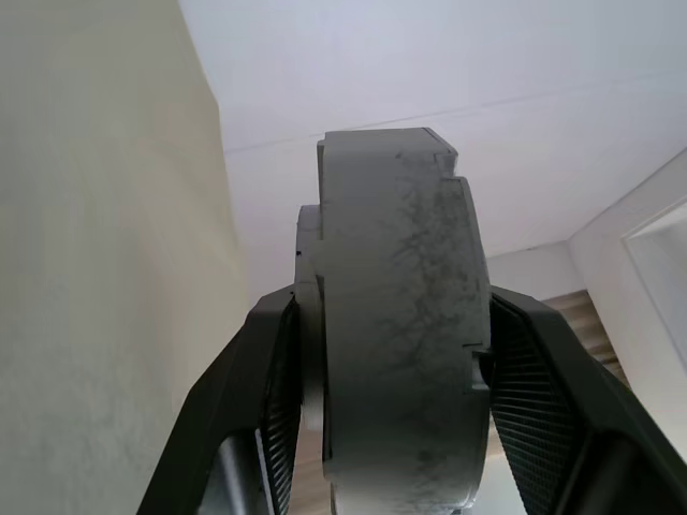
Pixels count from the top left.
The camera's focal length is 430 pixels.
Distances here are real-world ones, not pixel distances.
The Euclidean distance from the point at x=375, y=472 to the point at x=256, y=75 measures 83.4 cm.
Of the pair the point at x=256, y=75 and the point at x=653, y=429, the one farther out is the point at x=256, y=75.
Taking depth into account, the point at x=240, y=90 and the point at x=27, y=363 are 75.1 cm apart.
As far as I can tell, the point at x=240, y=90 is 81.3 cm from the camera.
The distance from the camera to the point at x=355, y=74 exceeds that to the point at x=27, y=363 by 65.9 cm.
